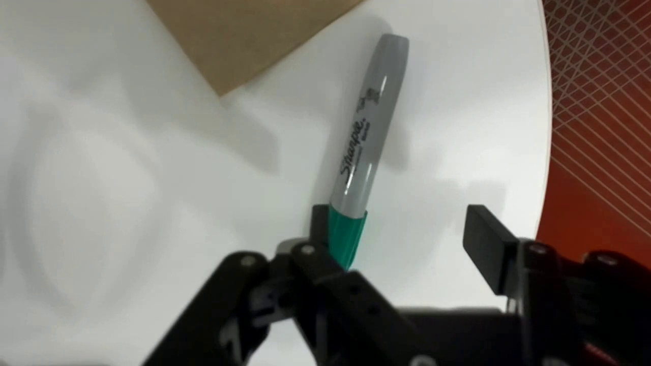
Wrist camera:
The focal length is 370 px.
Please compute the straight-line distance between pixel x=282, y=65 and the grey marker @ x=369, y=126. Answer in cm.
5.3

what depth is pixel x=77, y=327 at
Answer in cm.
24.6

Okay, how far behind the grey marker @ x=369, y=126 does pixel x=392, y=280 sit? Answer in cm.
5.7

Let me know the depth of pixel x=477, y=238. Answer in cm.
15.2

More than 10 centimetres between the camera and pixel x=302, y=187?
yes

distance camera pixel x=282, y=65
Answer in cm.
18.2

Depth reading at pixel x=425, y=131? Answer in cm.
20.4

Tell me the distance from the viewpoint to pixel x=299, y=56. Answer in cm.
18.1

